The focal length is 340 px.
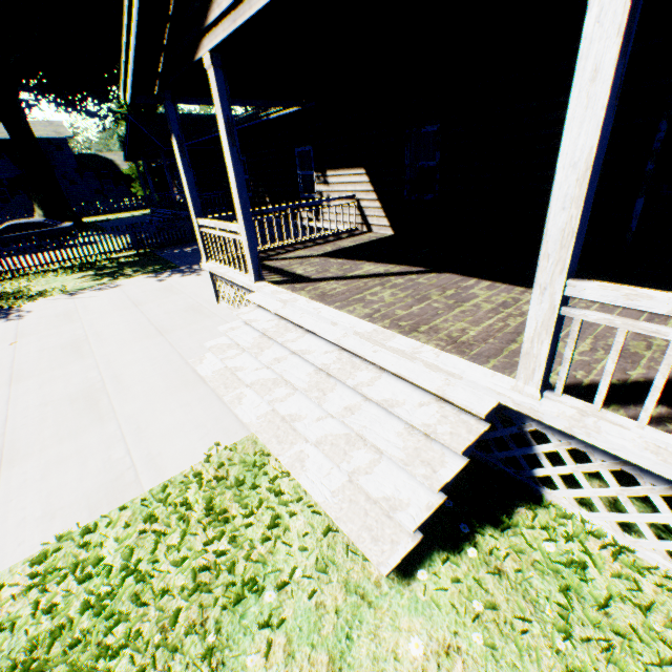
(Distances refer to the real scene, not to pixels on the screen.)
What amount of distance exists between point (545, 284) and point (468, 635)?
8.18ft

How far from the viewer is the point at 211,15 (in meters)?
4.43

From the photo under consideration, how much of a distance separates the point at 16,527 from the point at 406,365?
4.20 m

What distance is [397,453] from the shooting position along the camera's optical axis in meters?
3.02

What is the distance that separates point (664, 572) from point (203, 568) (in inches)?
141

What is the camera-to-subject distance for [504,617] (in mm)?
2357

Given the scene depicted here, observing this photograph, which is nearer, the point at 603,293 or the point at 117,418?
the point at 603,293

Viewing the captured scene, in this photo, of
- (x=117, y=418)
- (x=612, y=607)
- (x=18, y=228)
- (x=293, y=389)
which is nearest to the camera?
(x=612, y=607)

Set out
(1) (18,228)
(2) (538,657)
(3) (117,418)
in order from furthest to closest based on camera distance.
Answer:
(1) (18,228) → (3) (117,418) → (2) (538,657)

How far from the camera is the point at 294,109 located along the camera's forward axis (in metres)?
9.40

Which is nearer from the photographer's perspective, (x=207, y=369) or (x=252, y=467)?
(x=252, y=467)

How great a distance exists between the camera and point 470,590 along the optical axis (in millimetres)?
2521

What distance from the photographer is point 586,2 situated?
4.23 m

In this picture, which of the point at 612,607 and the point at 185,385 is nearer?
the point at 612,607

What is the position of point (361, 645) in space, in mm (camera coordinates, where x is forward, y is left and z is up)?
(2287, -175, -2105)

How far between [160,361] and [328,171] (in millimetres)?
8167

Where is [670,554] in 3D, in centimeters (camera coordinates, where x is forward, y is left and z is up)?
(260, -259, -170)

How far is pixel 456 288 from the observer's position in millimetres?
5441

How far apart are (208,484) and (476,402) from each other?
2.82 metres

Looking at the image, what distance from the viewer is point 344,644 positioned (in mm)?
2299

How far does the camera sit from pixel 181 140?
23.0 feet

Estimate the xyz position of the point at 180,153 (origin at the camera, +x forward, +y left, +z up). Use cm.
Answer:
(707, 328, 383)

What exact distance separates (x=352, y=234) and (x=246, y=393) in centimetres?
700
